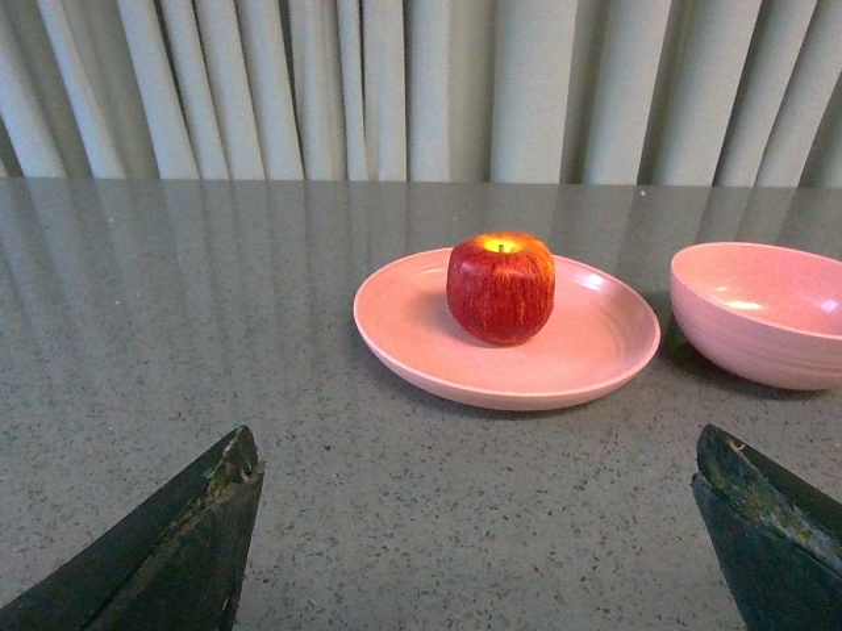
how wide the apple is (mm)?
66
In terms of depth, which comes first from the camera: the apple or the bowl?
apple
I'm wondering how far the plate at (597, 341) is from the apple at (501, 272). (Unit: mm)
91
